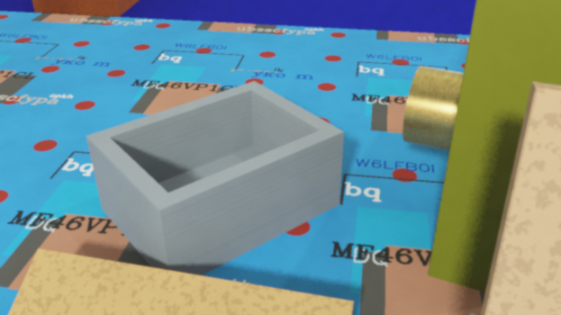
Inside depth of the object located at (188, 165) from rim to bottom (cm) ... 4 cm
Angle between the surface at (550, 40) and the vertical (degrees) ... 0°
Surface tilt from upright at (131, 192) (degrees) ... 0°
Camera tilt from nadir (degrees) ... 58°
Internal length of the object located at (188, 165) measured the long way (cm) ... 9 cm
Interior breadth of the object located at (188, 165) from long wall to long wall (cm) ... 6 cm
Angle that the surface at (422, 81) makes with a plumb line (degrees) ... 64°
